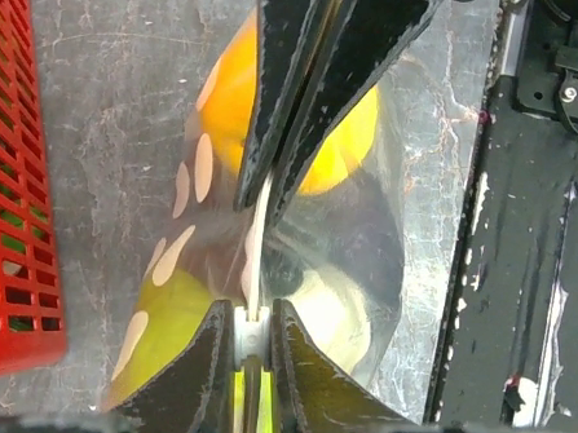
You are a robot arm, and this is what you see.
Of the spot at pixel (413, 314) and the spot at pixel (189, 12), is the latter farther from the camera?
Options: No | Yes
Yes
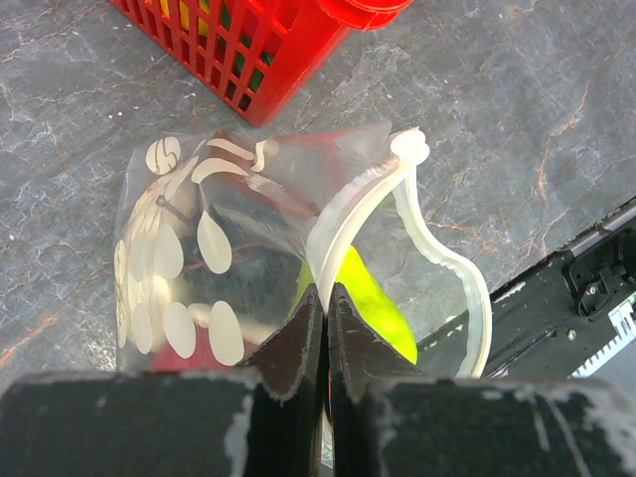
Of the spot at pixel (329, 22) and the spot at pixel (21, 230), is the latter farther from the camera?
Options: Yes | No
Yes
